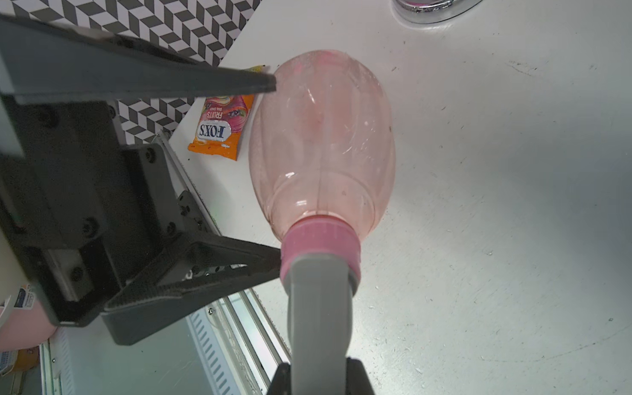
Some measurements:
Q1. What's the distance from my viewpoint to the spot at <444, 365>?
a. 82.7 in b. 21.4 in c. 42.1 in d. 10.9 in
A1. d

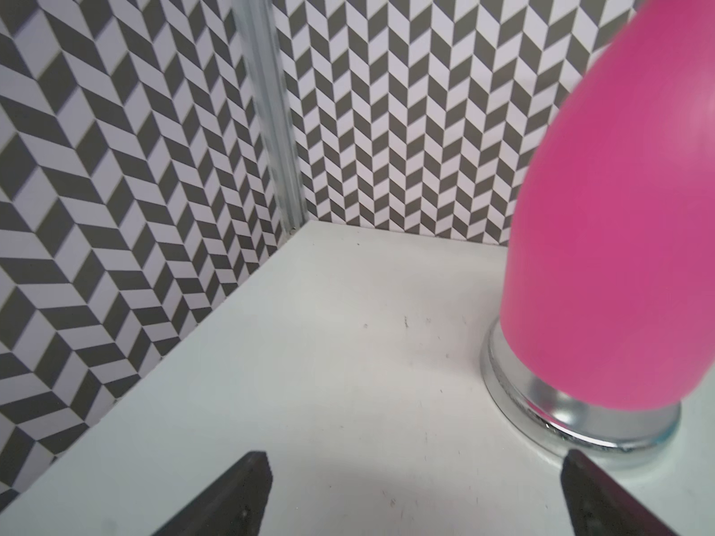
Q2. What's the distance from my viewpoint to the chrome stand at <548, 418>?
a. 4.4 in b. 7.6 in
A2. b

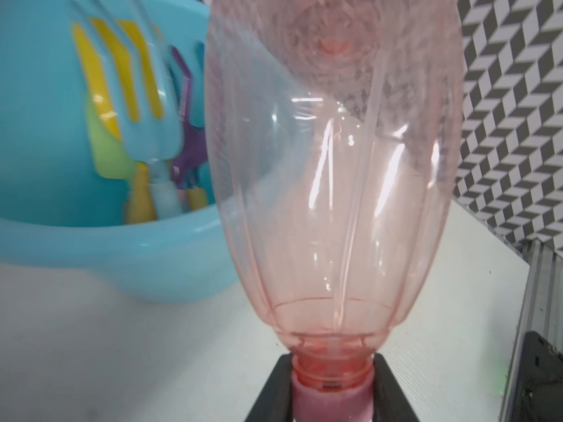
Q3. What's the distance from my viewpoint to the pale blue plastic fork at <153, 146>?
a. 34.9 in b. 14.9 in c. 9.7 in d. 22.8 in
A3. c

